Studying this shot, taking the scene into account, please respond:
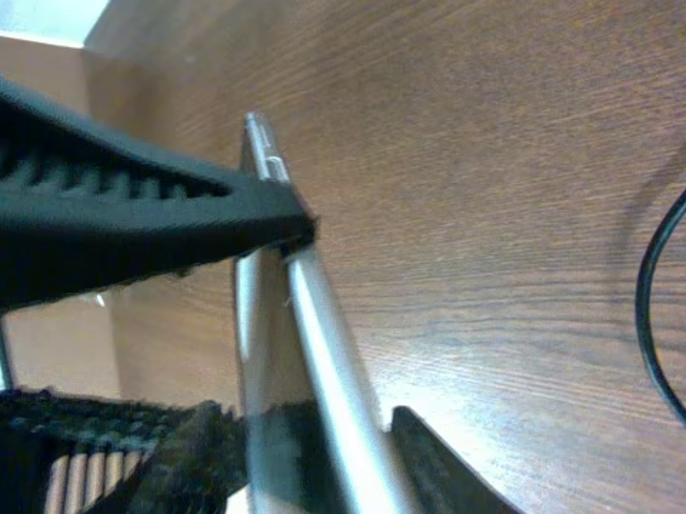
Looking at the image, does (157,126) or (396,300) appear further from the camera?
(157,126)

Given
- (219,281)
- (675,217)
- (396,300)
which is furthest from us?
(219,281)

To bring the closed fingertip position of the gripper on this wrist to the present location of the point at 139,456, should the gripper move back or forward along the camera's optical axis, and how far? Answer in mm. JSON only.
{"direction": "forward", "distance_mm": 30}

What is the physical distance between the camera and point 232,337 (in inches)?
17.66

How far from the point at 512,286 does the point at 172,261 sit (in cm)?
19.7

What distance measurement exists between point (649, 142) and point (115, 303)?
2.404 ft

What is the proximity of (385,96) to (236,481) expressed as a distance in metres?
0.23

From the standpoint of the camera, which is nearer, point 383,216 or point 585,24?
point 585,24

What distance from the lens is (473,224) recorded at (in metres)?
0.25

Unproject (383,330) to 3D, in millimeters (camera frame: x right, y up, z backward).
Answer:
(25, -47, -300)

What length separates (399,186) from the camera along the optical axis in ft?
0.92

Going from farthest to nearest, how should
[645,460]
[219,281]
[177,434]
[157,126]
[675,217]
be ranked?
1. [157,126]
2. [219,281]
3. [645,460]
4. [675,217]
5. [177,434]

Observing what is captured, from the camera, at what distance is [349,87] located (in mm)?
303

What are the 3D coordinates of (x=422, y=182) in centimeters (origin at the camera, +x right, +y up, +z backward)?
(4.5, 4.3, -26.8)

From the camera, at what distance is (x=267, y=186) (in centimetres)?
9.1

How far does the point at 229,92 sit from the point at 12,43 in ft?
1.69

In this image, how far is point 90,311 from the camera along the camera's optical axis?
0.72 m

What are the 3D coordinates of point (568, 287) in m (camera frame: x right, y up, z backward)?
(0.101, -0.014, -0.216)

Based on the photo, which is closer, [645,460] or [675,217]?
[675,217]

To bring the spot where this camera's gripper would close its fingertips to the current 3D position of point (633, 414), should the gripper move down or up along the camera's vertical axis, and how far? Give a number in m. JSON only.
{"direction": "down", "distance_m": 0.031}

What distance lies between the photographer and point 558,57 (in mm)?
209

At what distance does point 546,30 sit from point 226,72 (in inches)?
11.32

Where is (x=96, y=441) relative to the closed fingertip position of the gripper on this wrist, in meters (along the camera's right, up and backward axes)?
(-0.062, -0.017, -0.030)

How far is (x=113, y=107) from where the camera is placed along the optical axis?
650 millimetres

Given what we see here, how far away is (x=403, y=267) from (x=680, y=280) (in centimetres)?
13.5

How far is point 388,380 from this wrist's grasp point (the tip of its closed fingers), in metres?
0.21

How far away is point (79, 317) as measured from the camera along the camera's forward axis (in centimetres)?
70.7
